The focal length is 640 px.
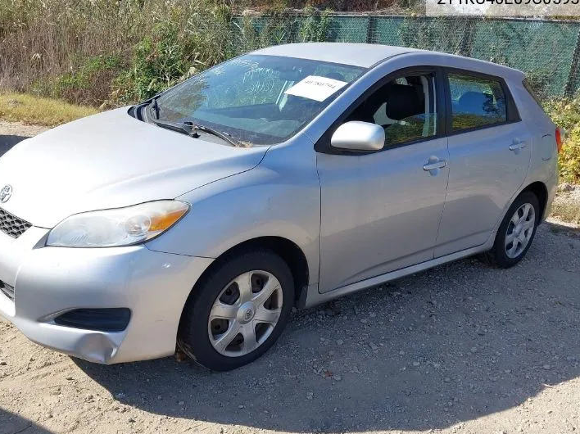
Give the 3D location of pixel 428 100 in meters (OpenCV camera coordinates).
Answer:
(0.94, -0.79, 4.39)

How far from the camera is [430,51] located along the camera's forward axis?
4.56 metres

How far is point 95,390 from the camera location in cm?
325

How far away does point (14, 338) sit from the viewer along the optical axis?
3.63 metres

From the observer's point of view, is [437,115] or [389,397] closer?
[389,397]

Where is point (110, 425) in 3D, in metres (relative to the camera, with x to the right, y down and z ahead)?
(-0.86, 1.00, 3.00)

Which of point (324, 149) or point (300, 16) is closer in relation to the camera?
point (324, 149)

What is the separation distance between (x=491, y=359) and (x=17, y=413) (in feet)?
8.93

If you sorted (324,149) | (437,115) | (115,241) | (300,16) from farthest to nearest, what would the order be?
(300,16) > (437,115) > (324,149) > (115,241)

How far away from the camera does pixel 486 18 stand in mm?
11232

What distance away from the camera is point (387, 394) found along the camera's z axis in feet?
11.4

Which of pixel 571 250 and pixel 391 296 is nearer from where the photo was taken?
pixel 391 296

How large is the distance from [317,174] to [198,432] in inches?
59.7

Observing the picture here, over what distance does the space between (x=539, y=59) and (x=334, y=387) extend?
362 inches

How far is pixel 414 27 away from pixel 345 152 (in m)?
8.60

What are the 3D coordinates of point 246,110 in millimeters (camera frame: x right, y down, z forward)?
(-280, -675, 4070)

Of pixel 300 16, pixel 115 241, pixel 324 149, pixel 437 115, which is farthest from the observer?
pixel 300 16

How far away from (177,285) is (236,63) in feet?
7.37

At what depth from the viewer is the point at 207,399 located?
327cm

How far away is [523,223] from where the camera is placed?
536 cm

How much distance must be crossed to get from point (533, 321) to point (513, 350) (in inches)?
20.9

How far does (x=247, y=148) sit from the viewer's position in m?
3.54

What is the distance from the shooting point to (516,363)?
3.93 meters
